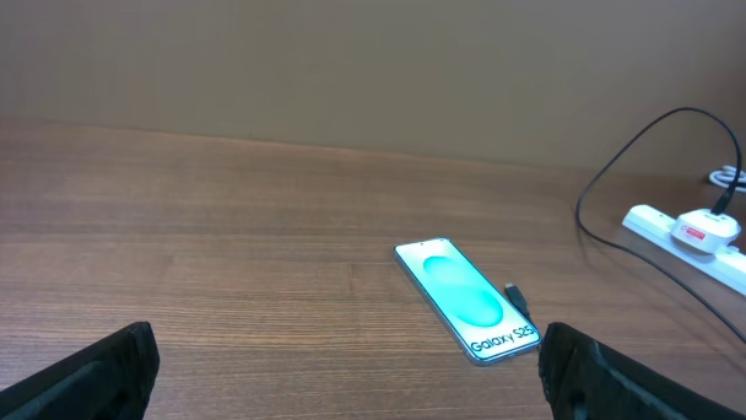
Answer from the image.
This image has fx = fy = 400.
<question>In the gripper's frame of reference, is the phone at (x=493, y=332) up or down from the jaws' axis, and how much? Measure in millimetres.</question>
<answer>down: 166 millimetres</answer>
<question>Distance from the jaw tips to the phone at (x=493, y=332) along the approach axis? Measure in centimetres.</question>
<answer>17.5 centimetres</answer>
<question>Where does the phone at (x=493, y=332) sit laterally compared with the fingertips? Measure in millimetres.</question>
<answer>right: 115 millimetres</answer>
